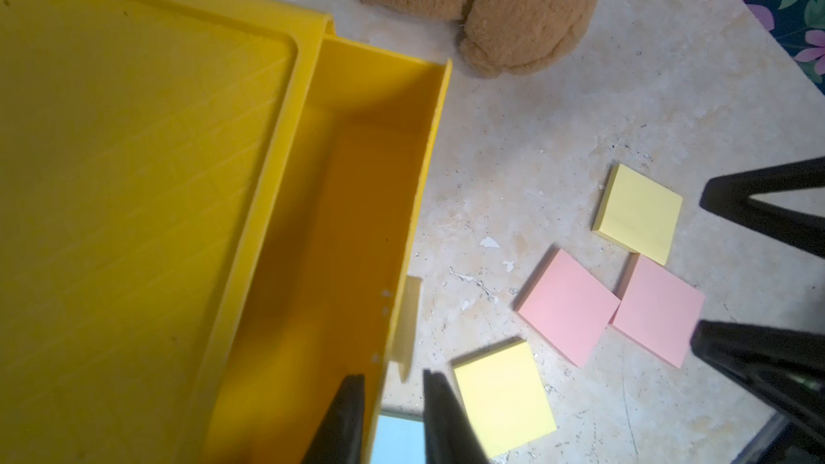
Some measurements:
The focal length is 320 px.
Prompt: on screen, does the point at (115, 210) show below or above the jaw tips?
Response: The point at (115, 210) appears above the jaw tips in the camera image.

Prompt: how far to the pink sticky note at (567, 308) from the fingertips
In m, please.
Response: The pink sticky note at (567, 308) is 0.281 metres away.

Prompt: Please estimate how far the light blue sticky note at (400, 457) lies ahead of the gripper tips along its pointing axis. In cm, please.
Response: Around 9.5 centimetres to go.

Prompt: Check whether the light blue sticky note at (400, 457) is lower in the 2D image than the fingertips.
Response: Yes.

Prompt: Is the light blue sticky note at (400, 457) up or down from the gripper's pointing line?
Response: In gripper coordinates, the vertical direction toward the light blue sticky note at (400, 457) is down.

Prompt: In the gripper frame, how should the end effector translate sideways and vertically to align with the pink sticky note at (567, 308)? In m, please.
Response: The in-plane displacement from the gripper axis to the pink sticky note at (567, 308) amounts to 0.168 metres right and 0.138 metres down.

